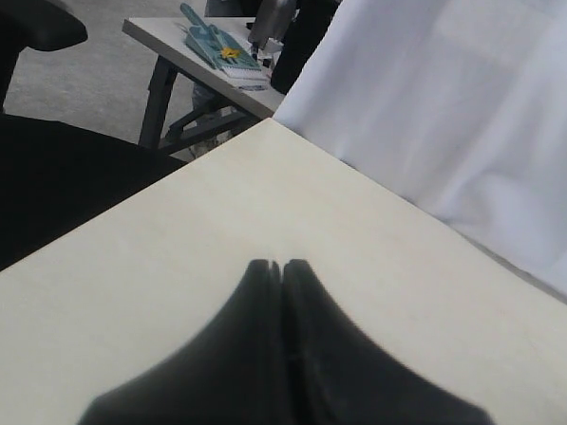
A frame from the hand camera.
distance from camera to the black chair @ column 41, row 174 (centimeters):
48.2
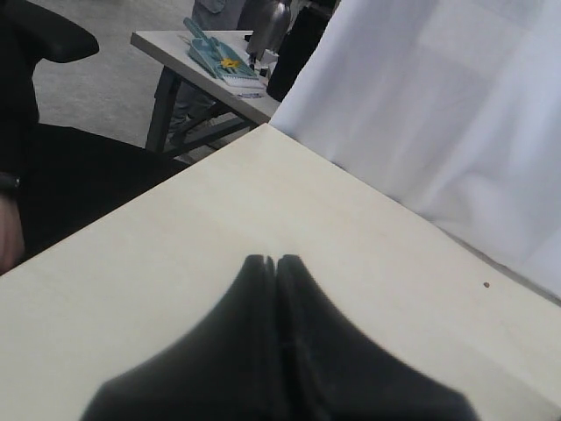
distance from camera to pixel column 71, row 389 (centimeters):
26.7
